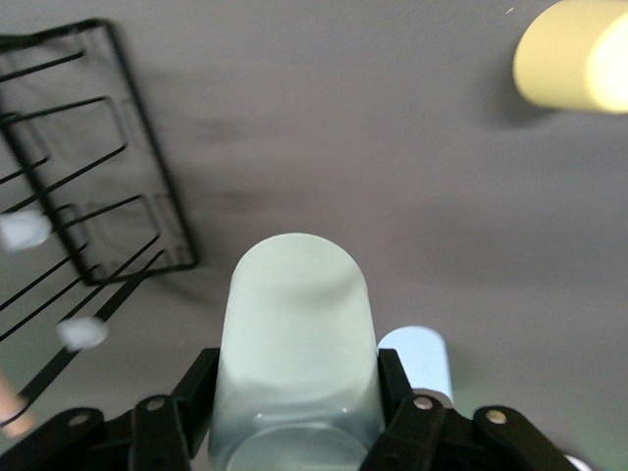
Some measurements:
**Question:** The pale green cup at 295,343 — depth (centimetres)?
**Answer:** Approximately 12.2 cm.

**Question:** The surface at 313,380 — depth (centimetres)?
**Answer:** Approximately 11.3 cm.

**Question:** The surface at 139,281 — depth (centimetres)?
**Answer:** Approximately 39.2 cm.

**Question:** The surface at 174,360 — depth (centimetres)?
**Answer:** Approximately 45.5 cm.

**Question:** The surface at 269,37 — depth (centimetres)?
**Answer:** Approximately 29.4 cm.

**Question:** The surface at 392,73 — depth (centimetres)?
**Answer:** Approximately 30.1 cm.

